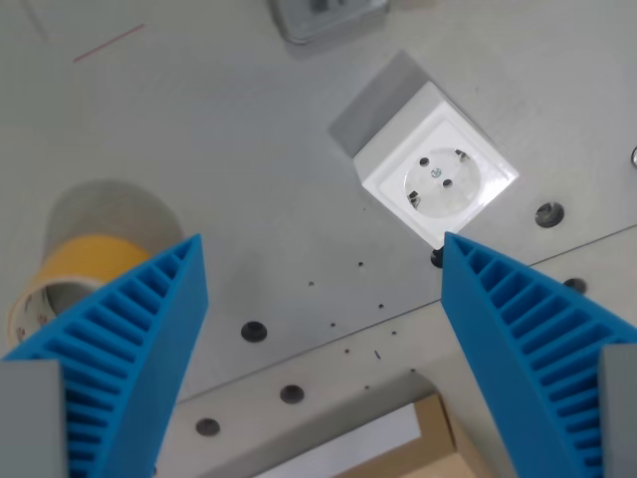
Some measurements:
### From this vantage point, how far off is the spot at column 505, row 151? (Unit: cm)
37 centimetres

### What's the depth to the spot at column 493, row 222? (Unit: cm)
39 centimetres

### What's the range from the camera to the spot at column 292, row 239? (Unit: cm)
39 centimetres

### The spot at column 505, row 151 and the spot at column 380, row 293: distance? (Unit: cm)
12 centimetres

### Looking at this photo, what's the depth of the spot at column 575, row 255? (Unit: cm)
40 centimetres

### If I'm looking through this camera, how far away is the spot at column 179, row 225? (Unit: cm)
38 centimetres

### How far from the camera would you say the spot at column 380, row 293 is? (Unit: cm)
41 centimetres

